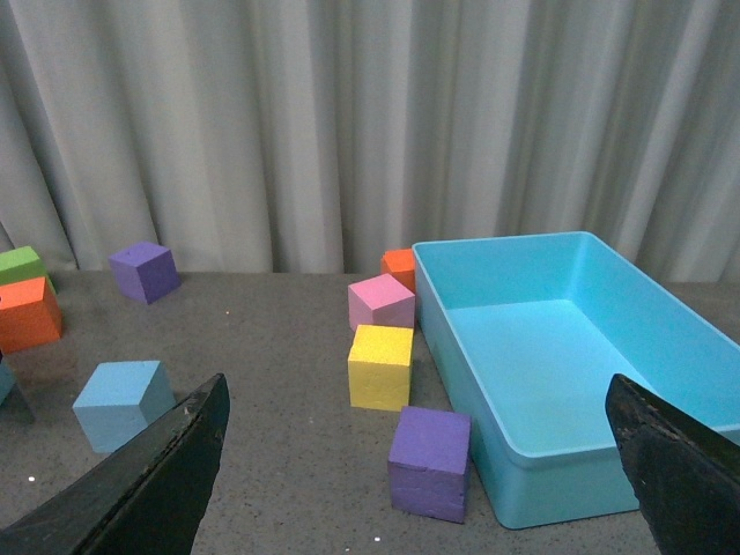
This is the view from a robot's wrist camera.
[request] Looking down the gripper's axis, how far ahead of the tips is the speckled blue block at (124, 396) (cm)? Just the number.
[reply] 21.9
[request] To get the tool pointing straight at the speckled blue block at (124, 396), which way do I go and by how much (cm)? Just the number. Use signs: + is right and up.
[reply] -22.4, -21.5
